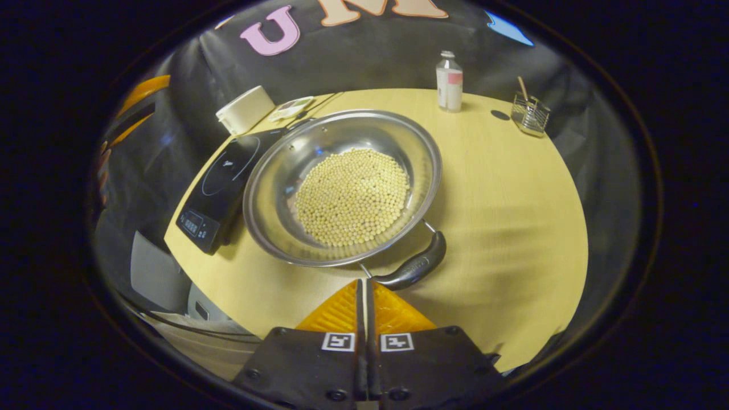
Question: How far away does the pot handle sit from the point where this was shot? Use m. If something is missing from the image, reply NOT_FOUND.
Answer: 0.157 metres

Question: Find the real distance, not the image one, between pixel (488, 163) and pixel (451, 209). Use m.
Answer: 0.135 metres

